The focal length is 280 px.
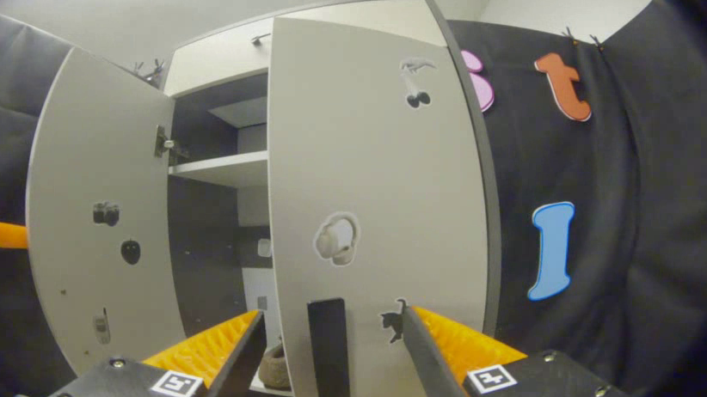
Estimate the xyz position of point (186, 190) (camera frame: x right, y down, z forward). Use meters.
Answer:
(-0.322, -0.018, 0.463)

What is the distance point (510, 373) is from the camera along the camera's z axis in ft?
0.218

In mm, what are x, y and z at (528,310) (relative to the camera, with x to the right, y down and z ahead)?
(538, 380, 649)

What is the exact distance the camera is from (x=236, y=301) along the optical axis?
0.582 metres

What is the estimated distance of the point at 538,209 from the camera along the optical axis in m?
0.655

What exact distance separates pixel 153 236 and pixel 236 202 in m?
0.308

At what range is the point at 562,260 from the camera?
2.085 feet

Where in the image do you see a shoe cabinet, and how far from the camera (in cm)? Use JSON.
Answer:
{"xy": [226, 171], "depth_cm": 45.8}

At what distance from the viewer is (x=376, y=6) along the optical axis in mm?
384

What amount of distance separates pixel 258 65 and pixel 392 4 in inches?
10.91

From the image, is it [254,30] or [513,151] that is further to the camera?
[513,151]

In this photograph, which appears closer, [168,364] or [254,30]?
[168,364]

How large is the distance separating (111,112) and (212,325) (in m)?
0.495

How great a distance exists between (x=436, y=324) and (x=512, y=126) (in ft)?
2.452

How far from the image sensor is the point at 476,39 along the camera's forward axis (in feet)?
2.311

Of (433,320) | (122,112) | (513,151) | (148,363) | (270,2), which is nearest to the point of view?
(148,363)

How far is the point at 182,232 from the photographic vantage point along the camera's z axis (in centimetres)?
43.8

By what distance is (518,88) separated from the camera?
2.207ft
